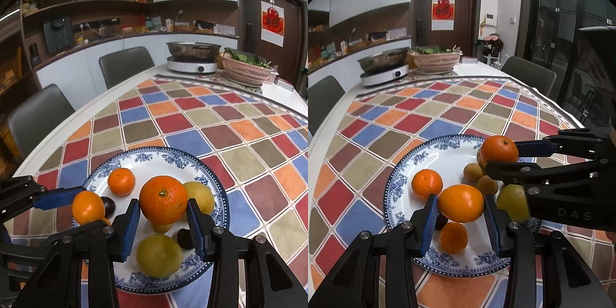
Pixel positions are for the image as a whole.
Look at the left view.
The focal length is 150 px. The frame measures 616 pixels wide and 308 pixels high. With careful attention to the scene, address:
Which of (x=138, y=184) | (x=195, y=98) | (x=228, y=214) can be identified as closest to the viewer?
(x=228, y=214)

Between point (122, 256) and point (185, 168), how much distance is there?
0.17m

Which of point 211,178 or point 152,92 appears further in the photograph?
point 152,92

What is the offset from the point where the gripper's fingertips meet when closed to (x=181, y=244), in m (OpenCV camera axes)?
(0.020, 0.056, 0.011)

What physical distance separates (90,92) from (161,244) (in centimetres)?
112.0

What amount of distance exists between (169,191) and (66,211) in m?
0.19

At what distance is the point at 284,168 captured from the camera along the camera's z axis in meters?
0.20

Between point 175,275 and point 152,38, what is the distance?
1.81 meters

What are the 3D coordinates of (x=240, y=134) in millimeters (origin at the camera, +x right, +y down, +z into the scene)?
(184, -44, 270)

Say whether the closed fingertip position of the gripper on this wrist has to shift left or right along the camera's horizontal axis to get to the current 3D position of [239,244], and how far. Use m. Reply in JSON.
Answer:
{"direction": "right", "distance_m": 0.041}

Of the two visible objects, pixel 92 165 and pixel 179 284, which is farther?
pixel 92 165

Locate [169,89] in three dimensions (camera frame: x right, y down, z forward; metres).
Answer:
(0.050, -0.219, 0.460)

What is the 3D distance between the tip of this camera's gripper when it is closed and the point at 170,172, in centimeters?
9.6

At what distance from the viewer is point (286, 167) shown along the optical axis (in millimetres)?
196

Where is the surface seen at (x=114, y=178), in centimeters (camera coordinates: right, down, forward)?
(-5.4, 3.2, 19.1)

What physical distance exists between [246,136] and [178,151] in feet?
0.54

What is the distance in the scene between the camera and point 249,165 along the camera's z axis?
215 millimetres

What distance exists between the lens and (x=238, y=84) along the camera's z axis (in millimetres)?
488

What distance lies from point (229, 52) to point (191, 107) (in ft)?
1.55

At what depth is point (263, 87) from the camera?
0.48 m

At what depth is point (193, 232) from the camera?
0.288ft

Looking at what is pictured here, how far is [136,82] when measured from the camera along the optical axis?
1.817ft

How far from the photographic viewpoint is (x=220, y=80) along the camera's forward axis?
50.8 centimetres

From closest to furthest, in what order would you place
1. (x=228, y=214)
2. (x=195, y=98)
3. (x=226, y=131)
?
(x=228, y=214) < (x=226, y=131) < (x=195, y=98)

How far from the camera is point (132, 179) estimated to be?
7.67 inches

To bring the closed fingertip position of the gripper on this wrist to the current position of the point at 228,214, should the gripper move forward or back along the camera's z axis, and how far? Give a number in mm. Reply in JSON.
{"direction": "forward", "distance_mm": 26}

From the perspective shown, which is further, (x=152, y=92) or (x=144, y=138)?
(x=152, y=92)
